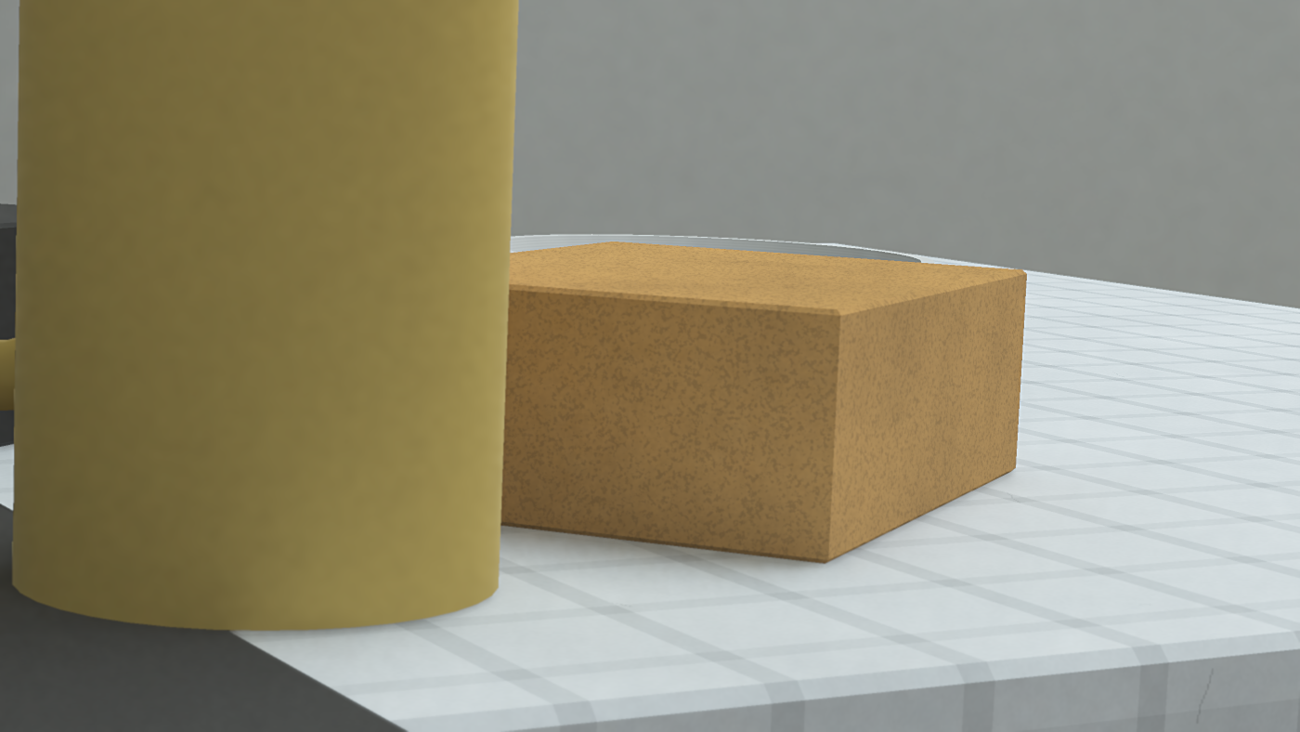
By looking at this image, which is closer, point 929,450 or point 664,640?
point 664,640

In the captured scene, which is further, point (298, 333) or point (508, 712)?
point (298, 333)

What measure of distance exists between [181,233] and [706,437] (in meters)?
0.102

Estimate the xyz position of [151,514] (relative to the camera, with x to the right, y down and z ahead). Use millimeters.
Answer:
(-63, 19, 321)

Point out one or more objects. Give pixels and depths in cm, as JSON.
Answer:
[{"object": "box", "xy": [753, 394], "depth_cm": 38.4}]

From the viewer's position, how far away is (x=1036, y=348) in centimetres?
71.3

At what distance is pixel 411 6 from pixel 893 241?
10.863 feet

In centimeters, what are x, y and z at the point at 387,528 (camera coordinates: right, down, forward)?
(-3.4, 2.1, 32.7)

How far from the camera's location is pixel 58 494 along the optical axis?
0.328 metres

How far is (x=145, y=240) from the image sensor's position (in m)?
0.318

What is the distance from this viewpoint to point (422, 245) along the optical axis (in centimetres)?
32.6

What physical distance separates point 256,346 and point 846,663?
84 mm

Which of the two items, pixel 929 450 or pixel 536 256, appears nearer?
pixel 929 450

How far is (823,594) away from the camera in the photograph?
1.182 ft

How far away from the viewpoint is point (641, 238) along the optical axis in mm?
621

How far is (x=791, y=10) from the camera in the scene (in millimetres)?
3570

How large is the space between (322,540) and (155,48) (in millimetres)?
65

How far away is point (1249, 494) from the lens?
0.467m
